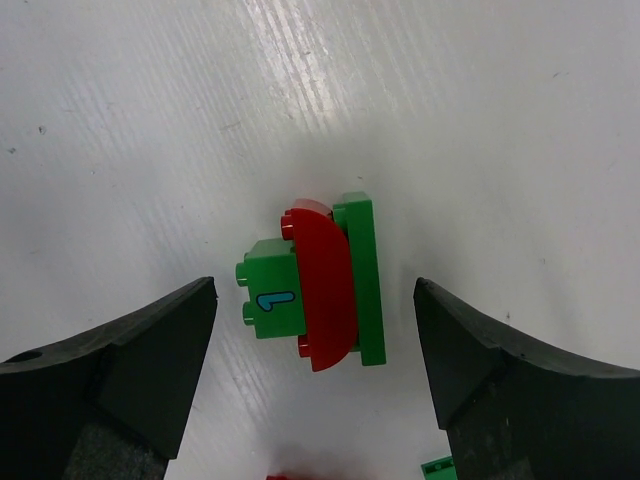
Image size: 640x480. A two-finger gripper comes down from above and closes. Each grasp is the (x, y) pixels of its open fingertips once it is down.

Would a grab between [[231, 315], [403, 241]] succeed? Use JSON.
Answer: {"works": true}

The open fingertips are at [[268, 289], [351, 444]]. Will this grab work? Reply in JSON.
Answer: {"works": false, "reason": "finger_hits_object"}

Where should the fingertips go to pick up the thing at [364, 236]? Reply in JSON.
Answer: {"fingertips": [[218, 267], [403, 282]]}

